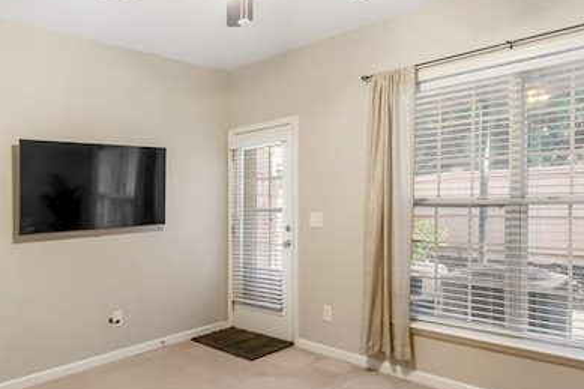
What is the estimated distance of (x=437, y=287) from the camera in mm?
3447

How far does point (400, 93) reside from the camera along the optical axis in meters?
3.46

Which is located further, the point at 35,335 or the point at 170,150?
the point at 170,150

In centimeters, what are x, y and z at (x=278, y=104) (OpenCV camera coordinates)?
(-14, -85, 434)

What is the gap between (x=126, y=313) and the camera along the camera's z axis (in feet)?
12.6

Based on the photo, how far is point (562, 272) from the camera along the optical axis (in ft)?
9.69

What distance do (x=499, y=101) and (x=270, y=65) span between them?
6.79 feet

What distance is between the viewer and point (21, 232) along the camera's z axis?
10.1 feet

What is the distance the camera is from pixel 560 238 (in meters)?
2.95

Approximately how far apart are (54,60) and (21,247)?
145cm

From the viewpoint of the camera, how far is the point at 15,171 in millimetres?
3147

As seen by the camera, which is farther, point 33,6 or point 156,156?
point 156,156

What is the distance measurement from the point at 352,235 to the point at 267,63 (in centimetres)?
185

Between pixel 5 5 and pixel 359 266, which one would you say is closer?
pixel 5 5

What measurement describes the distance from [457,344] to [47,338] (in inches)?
117

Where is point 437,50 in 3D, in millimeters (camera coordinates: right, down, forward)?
(1000, -1012, 3353)

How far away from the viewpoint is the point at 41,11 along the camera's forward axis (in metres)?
3.01

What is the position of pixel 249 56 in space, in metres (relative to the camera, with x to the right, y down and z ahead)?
(-0.41, -1.31, 4.33)

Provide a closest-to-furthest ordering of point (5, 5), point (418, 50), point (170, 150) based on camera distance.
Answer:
point (5, 5) → point (418, 50) → point (170, 150)

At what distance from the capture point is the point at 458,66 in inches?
129

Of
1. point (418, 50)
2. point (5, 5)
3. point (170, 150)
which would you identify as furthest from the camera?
point (170, 150)

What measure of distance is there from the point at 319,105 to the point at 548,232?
76.8 inches

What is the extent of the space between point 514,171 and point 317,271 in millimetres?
1729
